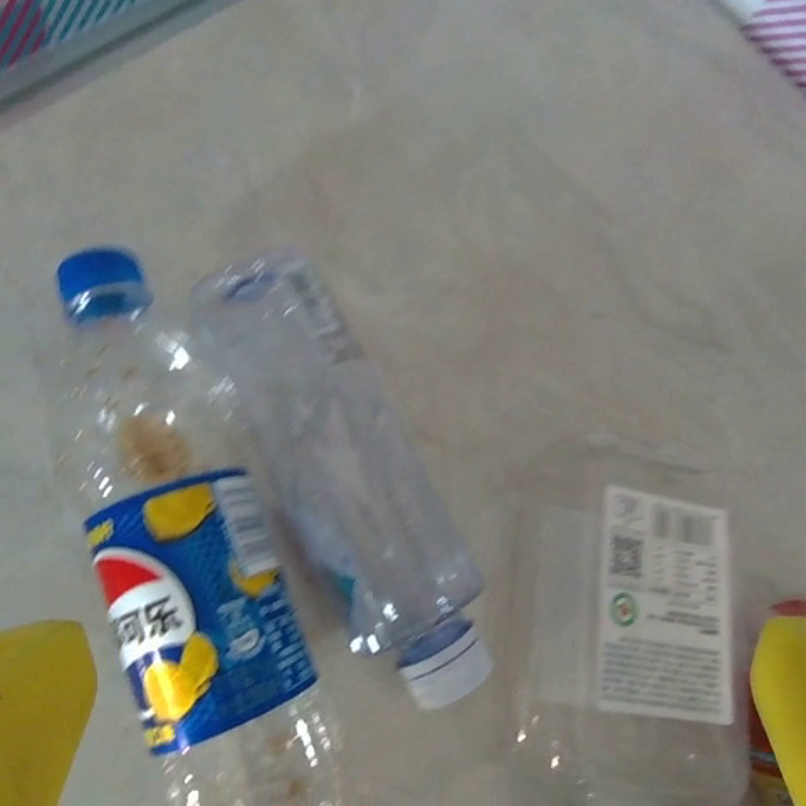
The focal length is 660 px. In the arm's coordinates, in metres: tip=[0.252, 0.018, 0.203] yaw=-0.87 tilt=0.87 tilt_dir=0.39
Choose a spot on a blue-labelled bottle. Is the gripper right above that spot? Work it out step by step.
Blue-labelled bottle: pixel (190, 588)
Going straight down, the gripper lands at: (280, 655)
Error right in the image ≈ -0.029 m
Error up in the image ≈ 0.020 m
Image right, in the arm's axes = (cos(yaw), sin(yaw)) = (cos(-0.87), sin(-0.87)) = (0.645, -0.764)
Image up, in the arm's axes = (-sin(yaw), cos(yaw)) = (0.764, 0.645)
Move = error right × image right + error up × image up = -0.029 × (0.645, -0.764) + 0.020 × (0.764, 0.645) = (-0.003, 0.035) m
New position = tip + move = (0.252, 0.018) + (-0.003, 0.035) = (0.249, 0.053) m
Length of the move = √((-0.003)² + 0.035²) = 0.035 m
Lined up (within 0.02 m)? 0.035 ≥ 0.02, so no
